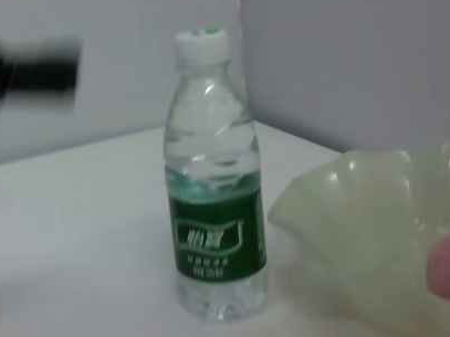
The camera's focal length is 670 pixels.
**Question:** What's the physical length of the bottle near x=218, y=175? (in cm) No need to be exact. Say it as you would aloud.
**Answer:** eighteen centimetres

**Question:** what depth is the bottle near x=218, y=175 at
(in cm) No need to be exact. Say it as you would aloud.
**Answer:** thirty-nine centimetres

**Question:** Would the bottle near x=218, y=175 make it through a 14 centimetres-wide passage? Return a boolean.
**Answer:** true

